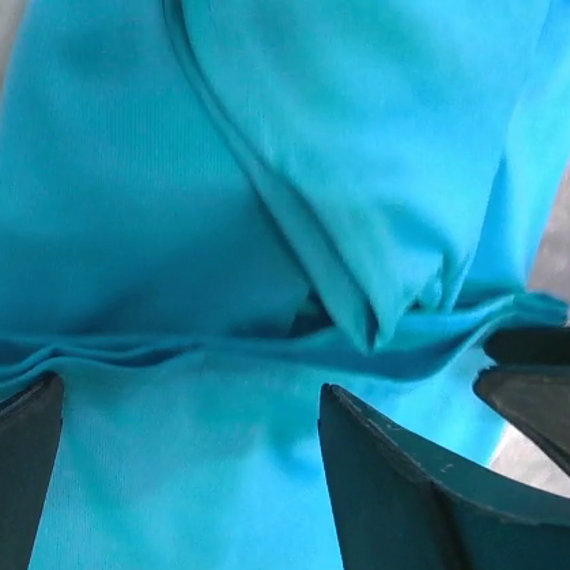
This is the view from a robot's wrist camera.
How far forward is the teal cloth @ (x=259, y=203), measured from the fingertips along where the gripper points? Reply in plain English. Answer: About 0.052 m.
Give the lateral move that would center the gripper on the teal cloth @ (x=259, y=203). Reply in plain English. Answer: Looks like 0.020 m right.
